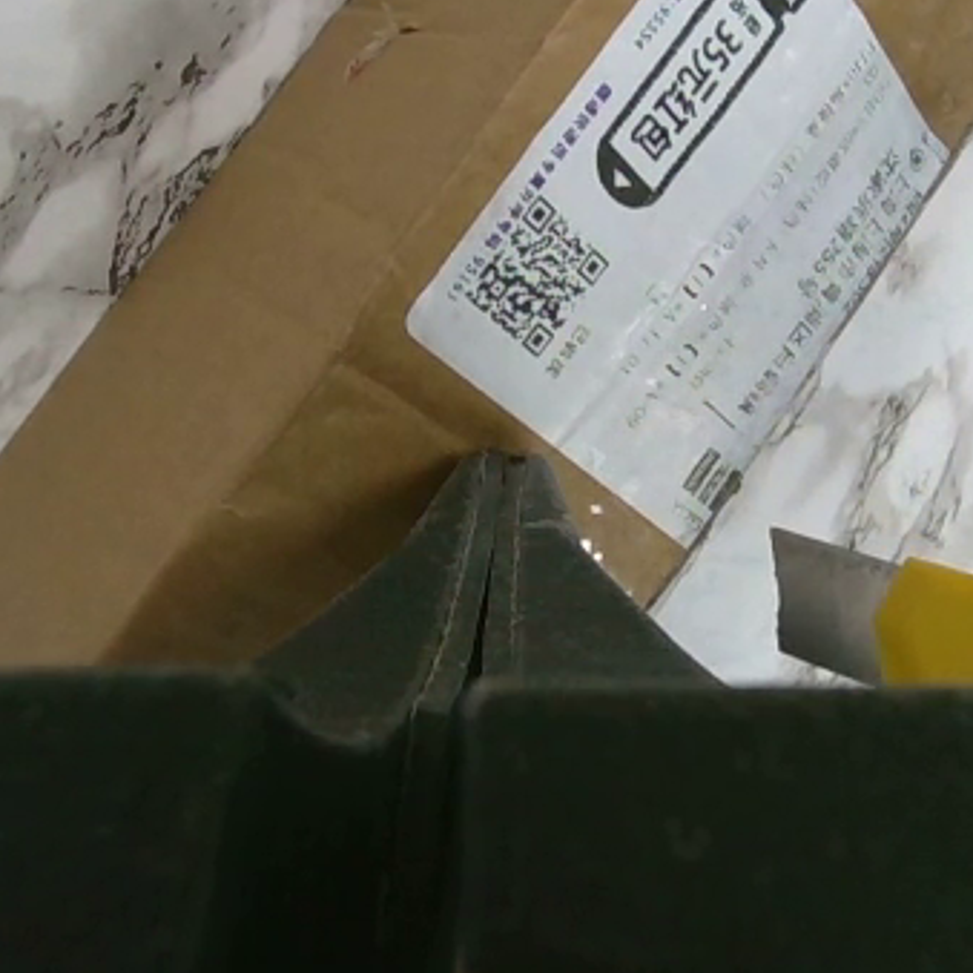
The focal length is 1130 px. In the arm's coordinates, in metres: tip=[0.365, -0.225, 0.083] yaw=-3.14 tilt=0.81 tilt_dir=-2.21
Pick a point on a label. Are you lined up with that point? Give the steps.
Label: at (701, 208)
Spot straight below the gripper: (314, 354)
Gap right in the image ≈ 0.030 m
Gap up in the image ≈ 0.034 m
Image right, in the arm's axes = (cos(yaw), sin(yaw)) = (cos(-3.14), sin(-3.14)) = (-1.000, -0.002)
Image up, in the arm's axes = (-sin(yaw), cos(yaw)) = (0.002, -1.000)
Move = gap right * image right + gap up * image up = 0.030 * (-1.000, -0.002) + 0.034 * (0.002, -1.000) = (-0.030, -0.034) m
Target = tip + move = (0.365, -0.225) + (-0.030, -0.034) = (0.335, -0.259) m
Length of the move = sqrt((-0.030)^2 + (-0.034)^2) = 0.045 m
Lined up (within 0.02 m)? 0.045 >= 0.02, so no
